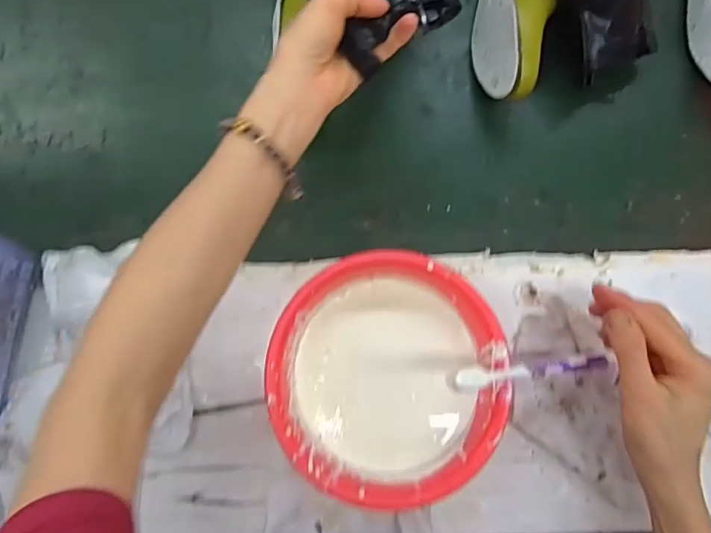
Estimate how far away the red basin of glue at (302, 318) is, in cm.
44.2
